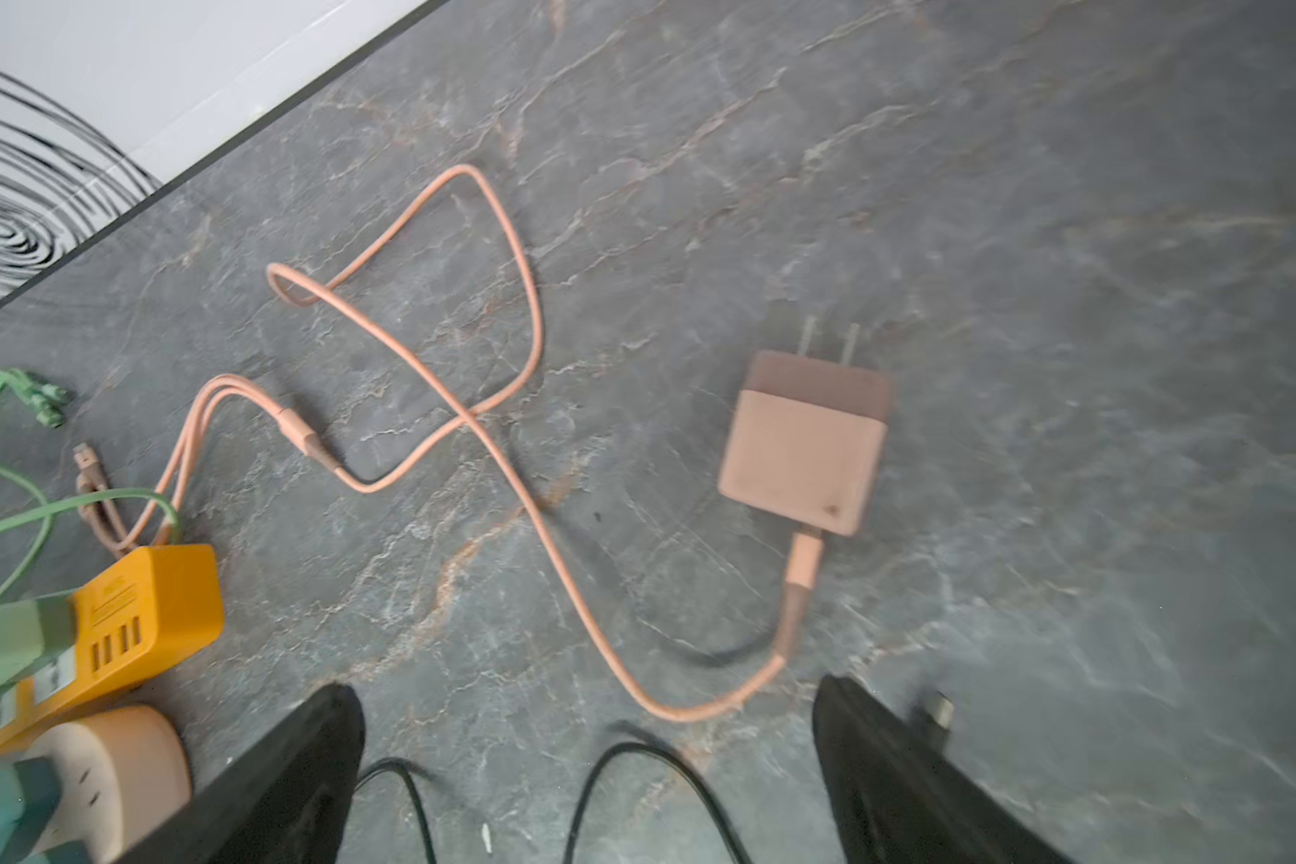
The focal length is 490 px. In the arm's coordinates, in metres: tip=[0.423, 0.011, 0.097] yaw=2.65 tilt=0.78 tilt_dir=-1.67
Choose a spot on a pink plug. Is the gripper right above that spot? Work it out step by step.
Pink plug: at (805, 446)
Going straight down, the gripper lands at: (667, 635)
Offset right in the picture ≈ 0.049 m
Offset up in the picture ≈ 0.056 m
Picture right, in the arm's axes = (cos(yaw), sin(yaw)) = (cos(2.65), sin(2.65)) = (-0.882, 0.472)
Picture up, in the arm's axes = (-sin(yaw), cos(yaw)) = (-0.472, -0.882)
Move = offset right × picture right + offset up × picture up = 0.049 × (-0.882, 0.472) + 0.056 × (-0.472, -0.882) = (-0.070, -0.026) m
New position = tip + move = (0.423, 0.011) + (-0.070, -0.026) = (0.353, -0.015) m
Length of the move = √((-0.070)² + (-0.026)²) = 0.075 m
Lined up (within 0.02 m)? 0.075 ≥ 0.02, so no
